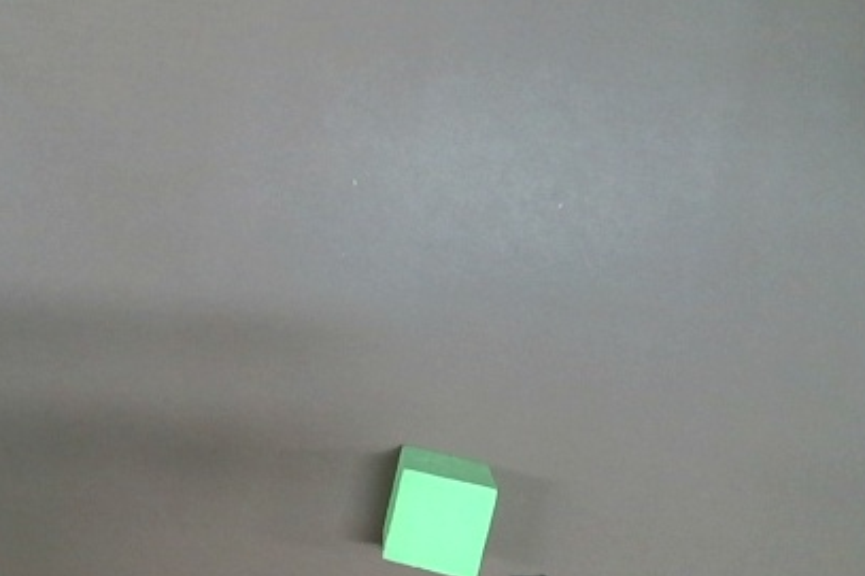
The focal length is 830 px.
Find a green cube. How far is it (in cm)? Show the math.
Location: (441, 515)
Edges: (424, 571), (453, 455)
Size in the image = sqrt((453 - 424)**2 + (571 - 455)**2) = 120 px
True size ~ 7.6 cm
Depth = focal length * true size / size in the image = 830 * 7.6 / 120 = 52.6 cm
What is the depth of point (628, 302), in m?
0.55
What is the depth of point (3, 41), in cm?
55.1
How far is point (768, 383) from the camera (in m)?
0.55
